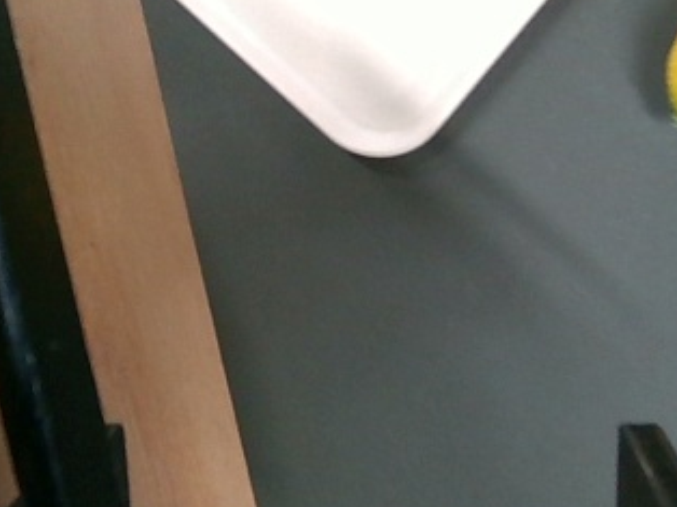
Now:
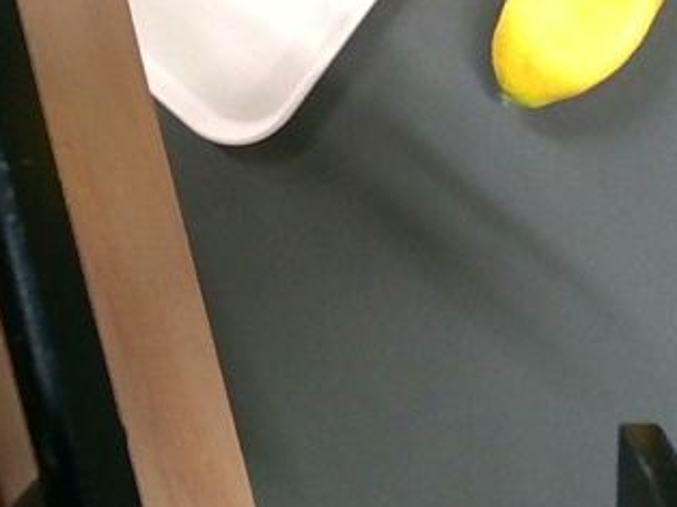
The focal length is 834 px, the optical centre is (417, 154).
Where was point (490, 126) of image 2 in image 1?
[652, 146]
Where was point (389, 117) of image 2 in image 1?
[541, 133]
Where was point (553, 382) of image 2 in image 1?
out of view
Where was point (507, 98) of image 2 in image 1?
out of view
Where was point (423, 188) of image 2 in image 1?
[575, 209]
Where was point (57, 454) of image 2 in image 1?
on the gripper
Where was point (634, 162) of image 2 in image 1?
out of view
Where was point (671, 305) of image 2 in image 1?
out of view
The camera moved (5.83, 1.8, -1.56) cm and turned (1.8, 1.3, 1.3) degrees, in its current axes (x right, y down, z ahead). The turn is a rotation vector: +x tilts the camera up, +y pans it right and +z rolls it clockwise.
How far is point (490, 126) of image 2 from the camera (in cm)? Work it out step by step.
In image 1: (652, 146)
Lens distortion: small
Without the rotation = (652, 146) rotated by (-1.8, -1.3, -1.3) degrees = (632, 167)
Disparity in x = 632 - 490 = 142 px
Pixels from centre = 632 - 417 = 215 px
Depth = (focal length · move right - pixels from centre · move ahead) / disparity = (834 · 5.83 - 215 · (-1.56)) / 142 = (4862.22 - (-335.4)) / 142 = 5197.62 / 142 = 36.6 cm
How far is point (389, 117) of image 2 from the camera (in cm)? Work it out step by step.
In image 1: (541, 133)
Lens distortion: small
Without the rotation = (541, 133) rotated by (-1.8, -1.3, -1.3) degrees = (521, 157)
Disparity in x = 521 - 389 = 132 px
Pixels from centre = 521 - 417 = 104 px
Depth = (focal length · move right - pixels from centre · move ahead) / disparity = (834 · 5.83 - 104 · (-1.56)) / 132 = (4862.22 - (-162.24)) / 132 = 5024.46 / 132 = 38.1 cm
